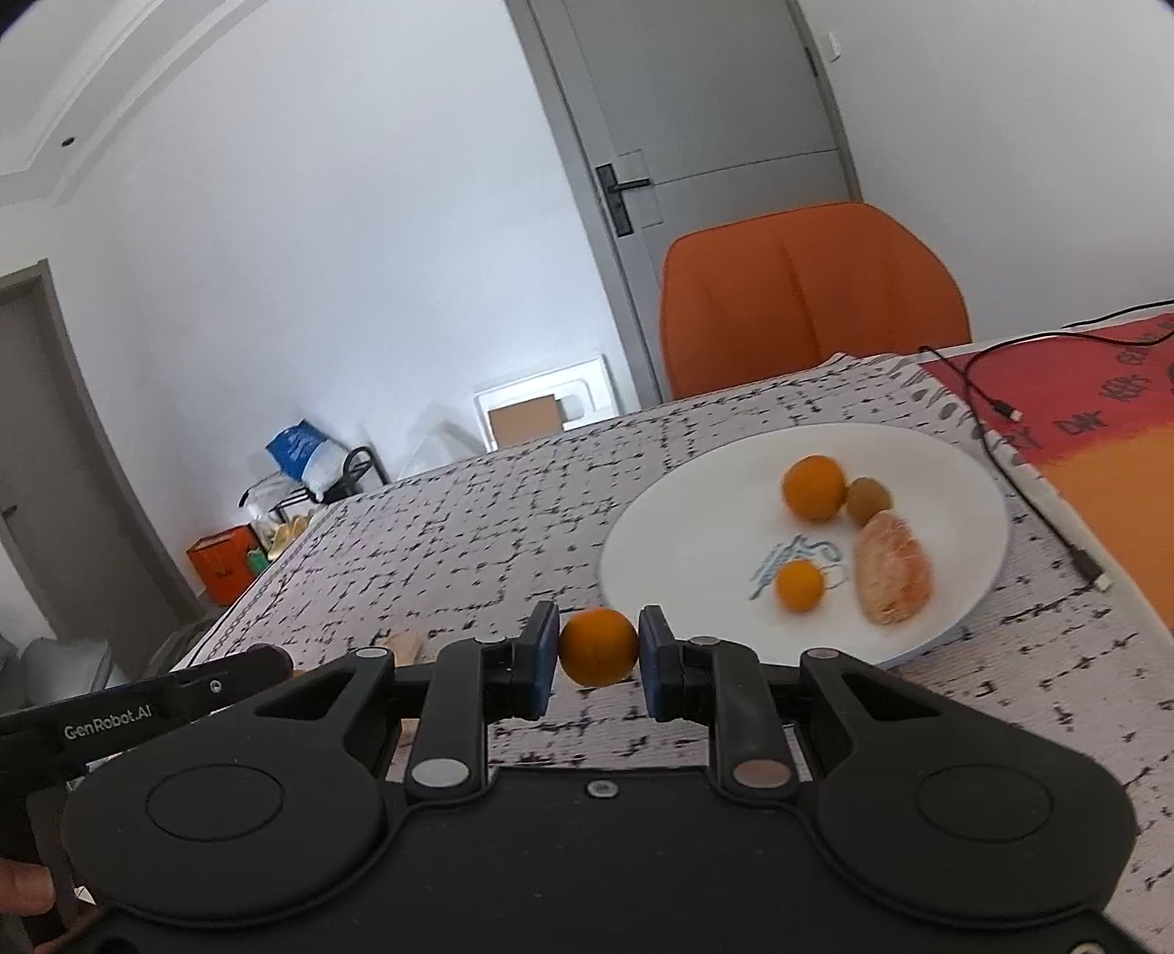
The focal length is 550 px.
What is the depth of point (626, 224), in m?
1.54
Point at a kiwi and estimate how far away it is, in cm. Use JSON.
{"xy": [870, 494], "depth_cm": 26.8}
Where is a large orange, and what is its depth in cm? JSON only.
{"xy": [596, 641], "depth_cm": 12.0}
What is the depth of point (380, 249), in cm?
162.8
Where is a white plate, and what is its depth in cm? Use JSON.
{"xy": [703, 541], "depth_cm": 30.6}
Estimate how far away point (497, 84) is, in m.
1.36
